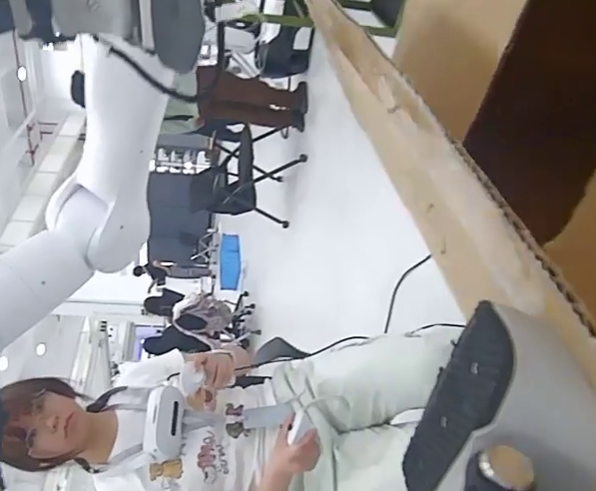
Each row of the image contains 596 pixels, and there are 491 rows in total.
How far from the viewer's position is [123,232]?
533 mm

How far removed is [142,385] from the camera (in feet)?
3.433

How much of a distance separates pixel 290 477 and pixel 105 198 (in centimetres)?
67.0

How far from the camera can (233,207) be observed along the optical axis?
349.4 centimetres

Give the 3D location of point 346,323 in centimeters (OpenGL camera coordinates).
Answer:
(22.3, -38.1, -232.5)

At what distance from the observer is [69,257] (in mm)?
508

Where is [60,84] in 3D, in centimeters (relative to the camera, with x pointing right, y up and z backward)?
(-319.1, 217.3, -627.0)

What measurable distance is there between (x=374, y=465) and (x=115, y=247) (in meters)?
0.616

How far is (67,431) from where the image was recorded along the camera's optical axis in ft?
3.072

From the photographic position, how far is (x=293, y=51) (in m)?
3.303

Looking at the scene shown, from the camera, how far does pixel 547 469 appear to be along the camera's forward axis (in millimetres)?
81

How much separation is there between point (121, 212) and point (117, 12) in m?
0.250

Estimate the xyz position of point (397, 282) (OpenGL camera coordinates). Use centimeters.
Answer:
(37.0, -14.8, -188.7)

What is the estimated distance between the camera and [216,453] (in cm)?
92.9

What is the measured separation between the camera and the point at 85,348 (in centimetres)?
557.1
